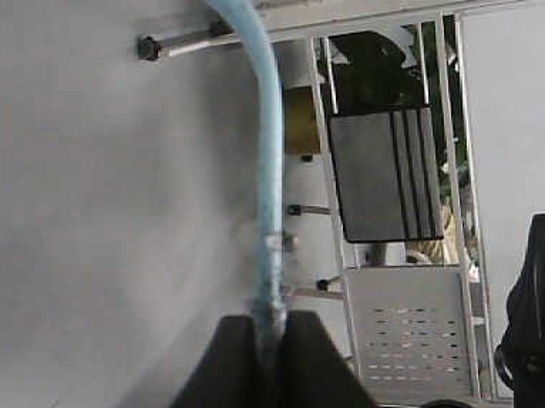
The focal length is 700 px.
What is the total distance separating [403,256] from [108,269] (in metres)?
0.902

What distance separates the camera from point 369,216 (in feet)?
6.794

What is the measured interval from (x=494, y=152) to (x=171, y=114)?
890mm

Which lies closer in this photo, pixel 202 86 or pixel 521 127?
pixel 521 127

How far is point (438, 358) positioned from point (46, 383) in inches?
48.30

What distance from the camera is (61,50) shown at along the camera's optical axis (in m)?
1.511

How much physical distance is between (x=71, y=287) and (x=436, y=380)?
1.215 metres

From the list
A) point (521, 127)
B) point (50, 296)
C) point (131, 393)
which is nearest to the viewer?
point (50, 296)

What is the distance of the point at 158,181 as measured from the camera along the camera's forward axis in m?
1.847

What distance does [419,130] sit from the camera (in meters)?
1.947

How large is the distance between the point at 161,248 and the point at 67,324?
419 mm

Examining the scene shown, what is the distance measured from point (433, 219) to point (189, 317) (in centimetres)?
74.1

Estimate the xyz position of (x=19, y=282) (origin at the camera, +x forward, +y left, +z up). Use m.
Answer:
(1.336, 0.479, -0.148)

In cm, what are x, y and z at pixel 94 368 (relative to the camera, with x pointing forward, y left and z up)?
(153.6, 38.6, -35.8)

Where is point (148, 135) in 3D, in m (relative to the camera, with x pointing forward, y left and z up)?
(1.825, 0.323, 0.178)

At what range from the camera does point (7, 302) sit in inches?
51.31

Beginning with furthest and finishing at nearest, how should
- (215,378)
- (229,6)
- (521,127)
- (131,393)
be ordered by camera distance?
(521,127) > (131,393) > (229,6) > (215,378)

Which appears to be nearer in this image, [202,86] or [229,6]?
[229,6]

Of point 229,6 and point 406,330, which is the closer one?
point 229,6

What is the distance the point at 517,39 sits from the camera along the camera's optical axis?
180.6 centimetres

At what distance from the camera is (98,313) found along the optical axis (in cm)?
156.2

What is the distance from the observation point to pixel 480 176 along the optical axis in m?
1.945

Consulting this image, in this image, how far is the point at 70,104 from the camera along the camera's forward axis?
1.524 metres
